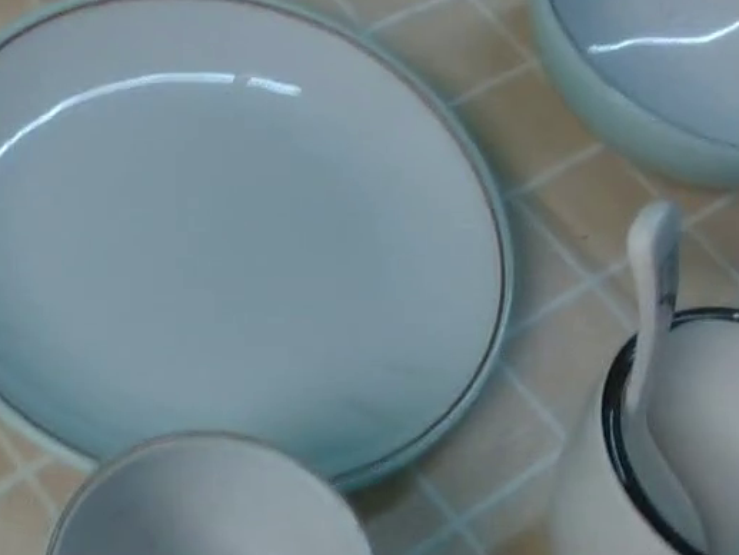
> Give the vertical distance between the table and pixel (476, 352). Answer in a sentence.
Its height is 17 millimetres.
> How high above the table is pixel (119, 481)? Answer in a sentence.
It's 72 millimetres up.
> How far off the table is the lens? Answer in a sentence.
It's 318 millimetres up.
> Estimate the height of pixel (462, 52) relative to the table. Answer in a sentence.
Its height is 0 millimetres.
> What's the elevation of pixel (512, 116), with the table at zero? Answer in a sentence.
Its height is 0 millimetres.
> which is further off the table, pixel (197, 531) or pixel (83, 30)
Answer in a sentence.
Pixel (197, 531) is higher.
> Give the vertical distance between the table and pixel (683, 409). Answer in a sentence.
It's 47 millimetres up.
